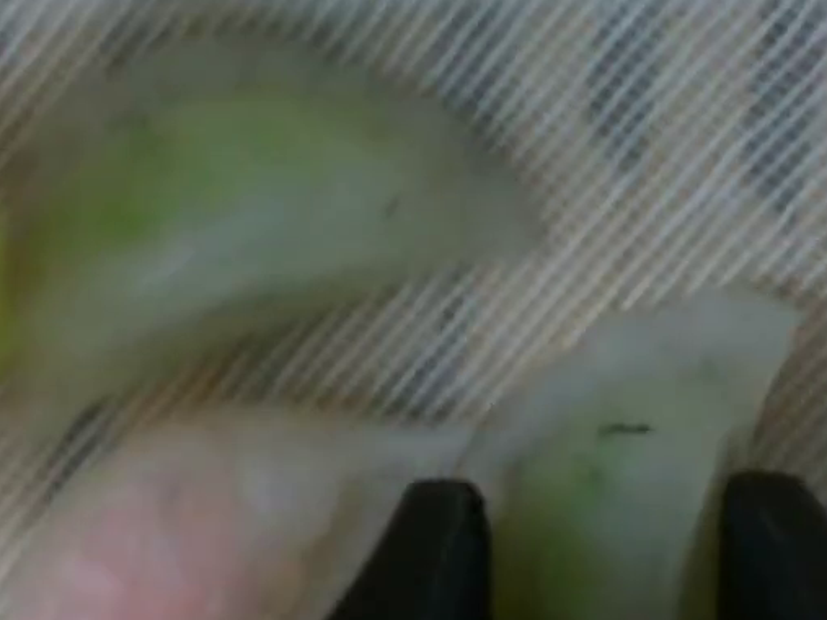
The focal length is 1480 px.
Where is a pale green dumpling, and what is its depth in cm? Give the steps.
Location: (617, 411)
Opposite edges: (482, 490), (710, 545)
Apparent span = √((710 − 482)² + (545 − 490)²) = 235 px
Physical span ≈ 1.8 cm
Distance from the camera = focal length × physical span ÷ apparent span = 1480 × 1.8 ÷ 235 = 11.3 cm
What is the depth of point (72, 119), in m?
0.118
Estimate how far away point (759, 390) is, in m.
0.116
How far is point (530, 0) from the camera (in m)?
0.116
